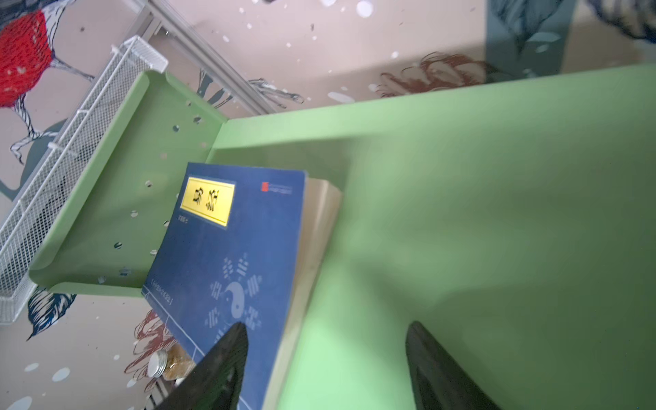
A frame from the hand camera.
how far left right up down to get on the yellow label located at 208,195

99 mm to the left / 3 mm up

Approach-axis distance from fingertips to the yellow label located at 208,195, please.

118 mm

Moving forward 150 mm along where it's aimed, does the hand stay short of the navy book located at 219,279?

no

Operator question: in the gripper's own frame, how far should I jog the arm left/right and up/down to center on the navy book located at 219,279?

74 mm to the left / 32 mm down

